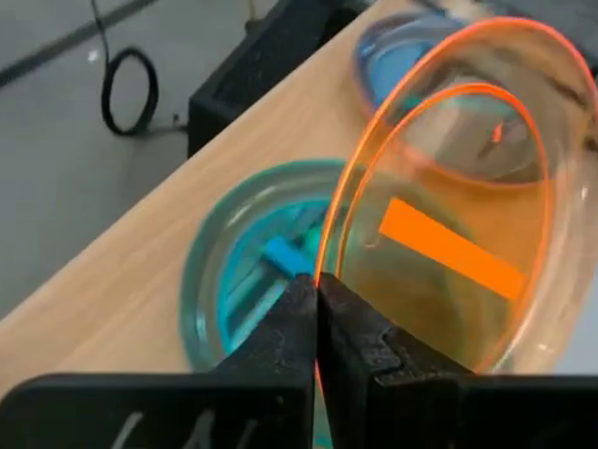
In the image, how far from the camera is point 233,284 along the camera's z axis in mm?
183

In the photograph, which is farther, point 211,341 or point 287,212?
point 287,212

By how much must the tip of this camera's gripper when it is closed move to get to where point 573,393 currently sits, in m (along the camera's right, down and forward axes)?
(0.019, -0.006, -0.075)

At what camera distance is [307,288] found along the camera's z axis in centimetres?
9.5

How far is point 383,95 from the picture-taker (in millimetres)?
256

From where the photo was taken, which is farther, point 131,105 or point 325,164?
point 131,105

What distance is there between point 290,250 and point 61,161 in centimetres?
127.8

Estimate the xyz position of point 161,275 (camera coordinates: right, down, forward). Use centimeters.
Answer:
(-6.2, 2.3, 17.7)

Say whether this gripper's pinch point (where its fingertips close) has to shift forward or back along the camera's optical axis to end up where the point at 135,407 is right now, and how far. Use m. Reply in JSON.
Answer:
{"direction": "back", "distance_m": 0.076}

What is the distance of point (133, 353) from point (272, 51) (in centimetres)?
72.1

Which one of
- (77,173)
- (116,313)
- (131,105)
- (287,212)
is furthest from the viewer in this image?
(131,105)

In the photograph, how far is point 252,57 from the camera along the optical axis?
755 mm

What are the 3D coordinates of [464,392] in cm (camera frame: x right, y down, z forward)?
(1.4, 1.4, 3.5)

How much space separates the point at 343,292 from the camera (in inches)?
3.64

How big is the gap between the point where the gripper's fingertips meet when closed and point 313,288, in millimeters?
16

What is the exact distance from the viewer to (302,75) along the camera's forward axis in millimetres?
257

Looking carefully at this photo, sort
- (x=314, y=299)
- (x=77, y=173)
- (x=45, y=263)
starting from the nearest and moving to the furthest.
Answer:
(x=314, y=299)
(x=45, y=263)
(x=77, y=173)

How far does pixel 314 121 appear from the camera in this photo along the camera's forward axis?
242 mm

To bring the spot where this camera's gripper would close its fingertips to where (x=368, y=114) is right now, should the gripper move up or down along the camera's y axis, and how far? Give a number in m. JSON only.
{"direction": "up", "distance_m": 0.089}

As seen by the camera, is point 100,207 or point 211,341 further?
point 100,207

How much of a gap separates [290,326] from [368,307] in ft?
0.060

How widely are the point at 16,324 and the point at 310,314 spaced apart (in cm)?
13.7

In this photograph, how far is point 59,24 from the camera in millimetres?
1487

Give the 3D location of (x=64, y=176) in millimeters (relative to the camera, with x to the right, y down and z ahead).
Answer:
(-722, -148, 1198)

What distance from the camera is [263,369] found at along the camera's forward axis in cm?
6.0

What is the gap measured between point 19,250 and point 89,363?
1.148m

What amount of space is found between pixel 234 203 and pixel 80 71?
1.507 meters
